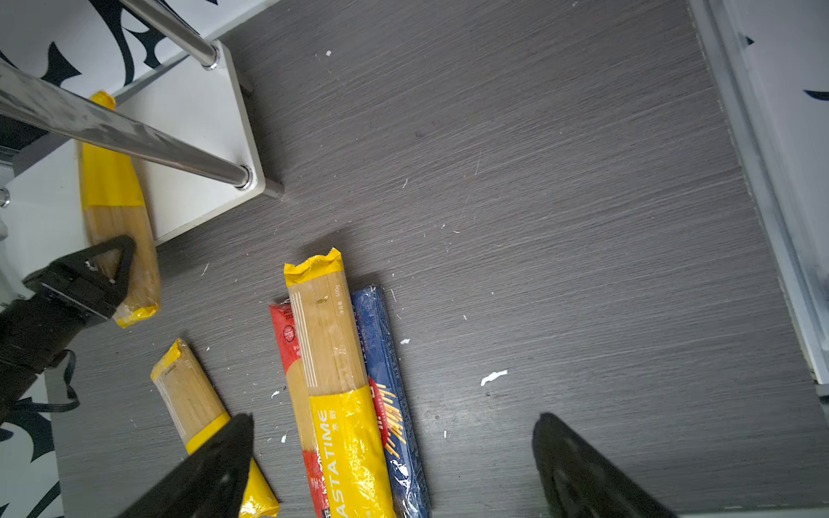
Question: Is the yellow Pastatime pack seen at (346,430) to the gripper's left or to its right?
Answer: left

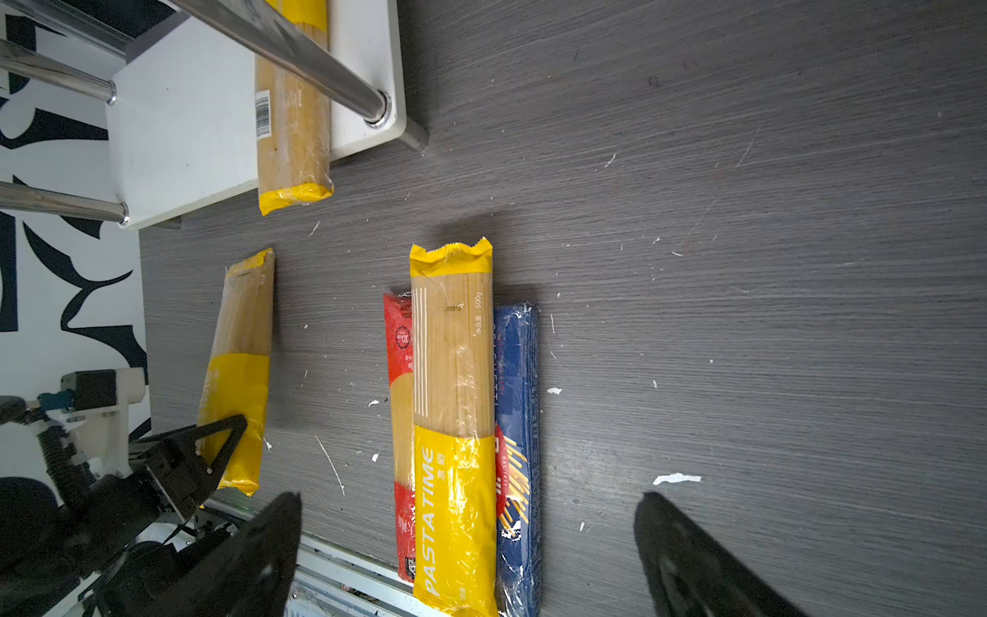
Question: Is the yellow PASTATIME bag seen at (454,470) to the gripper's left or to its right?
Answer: left

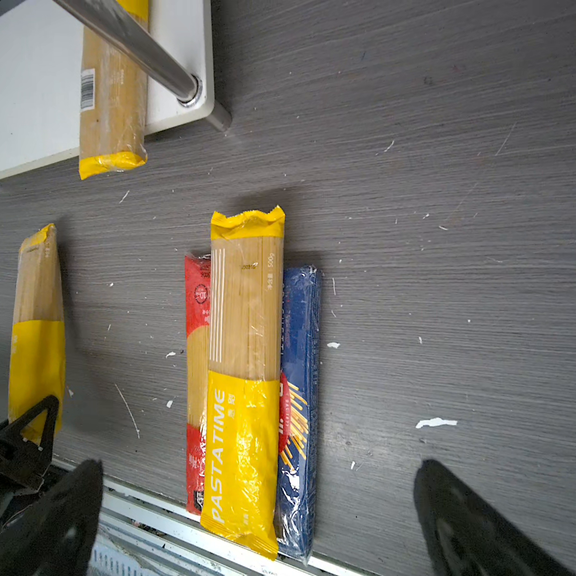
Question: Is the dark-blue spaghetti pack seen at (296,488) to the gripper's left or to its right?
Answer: right

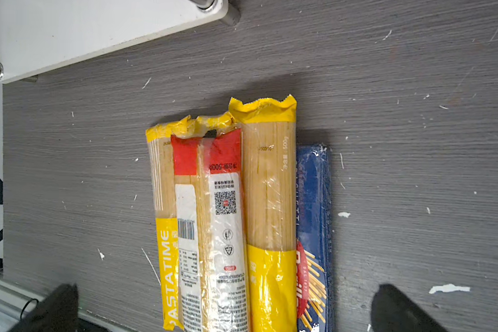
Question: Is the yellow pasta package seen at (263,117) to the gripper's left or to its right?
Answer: right

